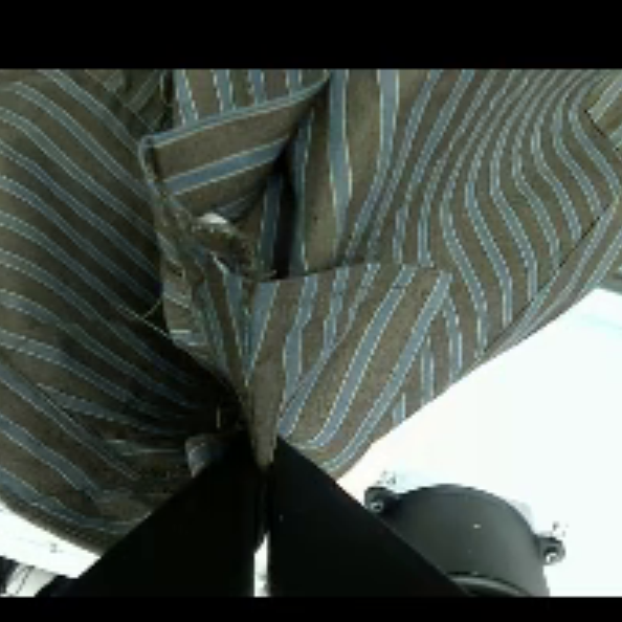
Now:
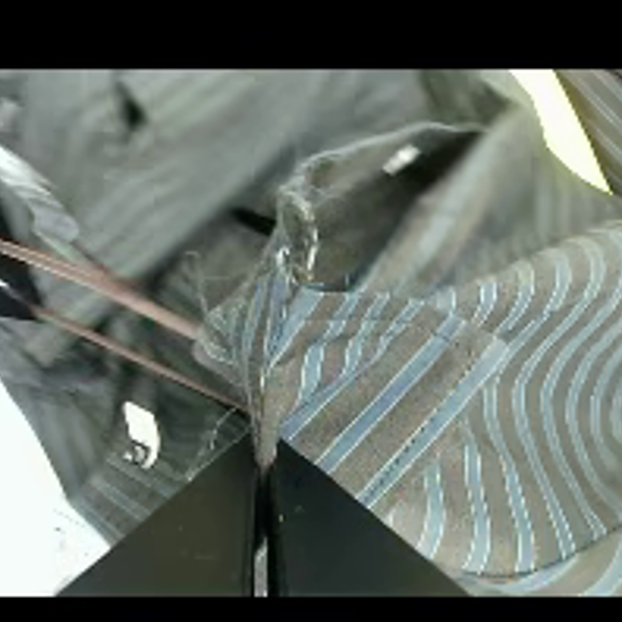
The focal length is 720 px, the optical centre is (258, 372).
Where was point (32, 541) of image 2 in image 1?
out of view
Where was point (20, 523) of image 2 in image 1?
out of view
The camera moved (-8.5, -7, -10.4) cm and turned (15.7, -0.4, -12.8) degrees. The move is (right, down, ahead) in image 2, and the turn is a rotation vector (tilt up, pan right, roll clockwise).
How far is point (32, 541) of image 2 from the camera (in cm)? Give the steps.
In image 1: out of view, so can't triangulate
Depth by eye: about 52.2 cm
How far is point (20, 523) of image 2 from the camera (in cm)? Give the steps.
In image 1: out of view, so can't triangulate
Depth by eye: about 52.3 cm
